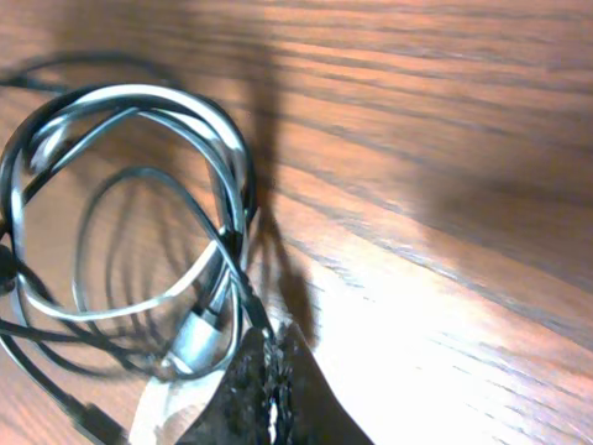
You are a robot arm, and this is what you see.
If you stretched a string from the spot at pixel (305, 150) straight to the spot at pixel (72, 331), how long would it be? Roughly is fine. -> Approx. 184 millimetres
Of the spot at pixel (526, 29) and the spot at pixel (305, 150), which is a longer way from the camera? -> The spot at pixel (305, 150)
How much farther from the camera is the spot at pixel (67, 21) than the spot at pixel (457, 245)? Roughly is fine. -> Approx. 97 millimetres
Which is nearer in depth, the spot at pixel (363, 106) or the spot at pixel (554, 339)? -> The spot at pixel (554, 339)
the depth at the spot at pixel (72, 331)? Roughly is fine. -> Approx. 233 millimetres
